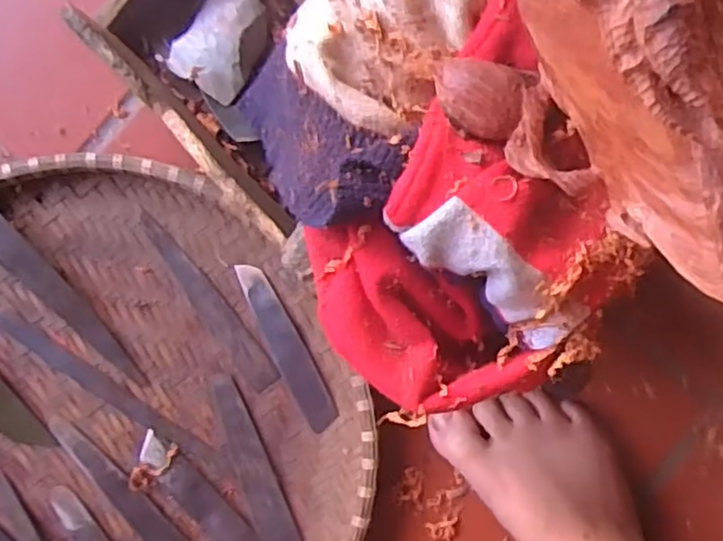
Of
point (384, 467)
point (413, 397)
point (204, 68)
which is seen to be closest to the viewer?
point (413, 397)

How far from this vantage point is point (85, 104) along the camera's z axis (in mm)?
442

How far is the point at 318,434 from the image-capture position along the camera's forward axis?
0.43 metres

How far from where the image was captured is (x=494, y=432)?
15.92 inches

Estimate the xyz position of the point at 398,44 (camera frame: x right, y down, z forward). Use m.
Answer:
(0.015, -0.090, 0.270)

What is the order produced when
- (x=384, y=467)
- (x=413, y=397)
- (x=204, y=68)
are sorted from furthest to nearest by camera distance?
(x=384, y=467) > (x=204, y=68) > (x=413, y=397)

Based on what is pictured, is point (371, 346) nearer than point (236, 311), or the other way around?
point (371, 346)

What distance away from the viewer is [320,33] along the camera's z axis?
0.867 ft

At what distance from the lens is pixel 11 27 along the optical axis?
43.5 centimetres

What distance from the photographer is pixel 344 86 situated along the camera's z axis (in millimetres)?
264

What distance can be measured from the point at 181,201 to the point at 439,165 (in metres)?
0.23

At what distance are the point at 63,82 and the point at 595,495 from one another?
0.41 meters

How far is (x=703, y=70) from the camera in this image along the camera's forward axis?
122mm

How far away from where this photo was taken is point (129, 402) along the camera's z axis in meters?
0.44

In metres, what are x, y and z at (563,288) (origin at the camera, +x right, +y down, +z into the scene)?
(0.079, 0.007, 0.257)

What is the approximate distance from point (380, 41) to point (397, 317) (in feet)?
0.36

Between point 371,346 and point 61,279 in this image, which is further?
point 61,279

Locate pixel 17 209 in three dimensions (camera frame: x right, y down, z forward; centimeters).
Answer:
(-21.0, -3.8, 43.4)

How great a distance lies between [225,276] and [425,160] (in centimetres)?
22.2

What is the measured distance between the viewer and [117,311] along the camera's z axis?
442mm

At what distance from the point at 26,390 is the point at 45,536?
0.300 ft

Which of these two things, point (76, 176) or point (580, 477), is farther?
point (76, 176)
